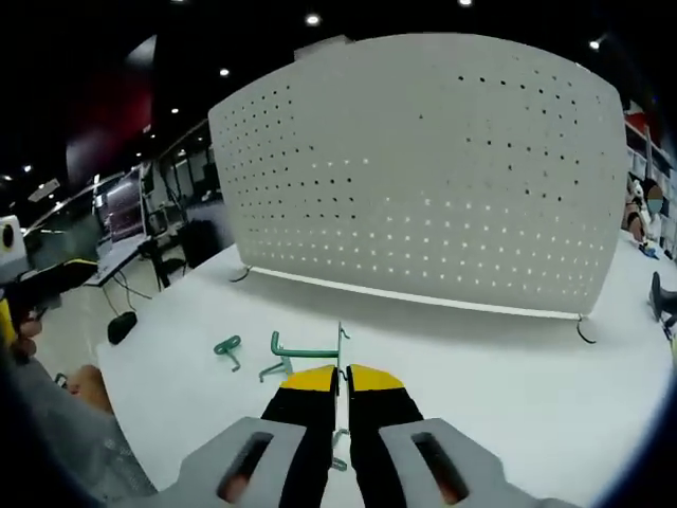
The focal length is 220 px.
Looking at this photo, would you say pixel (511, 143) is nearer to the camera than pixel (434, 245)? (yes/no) yes
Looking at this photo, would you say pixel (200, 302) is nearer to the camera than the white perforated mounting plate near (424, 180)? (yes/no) no
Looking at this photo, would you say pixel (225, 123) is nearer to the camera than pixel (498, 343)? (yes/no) no
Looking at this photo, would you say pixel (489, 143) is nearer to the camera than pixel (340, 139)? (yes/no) yes
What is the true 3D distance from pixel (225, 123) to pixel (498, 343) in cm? approx. 56.6cm
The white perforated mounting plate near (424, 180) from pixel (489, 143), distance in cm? approx. 9.5cm
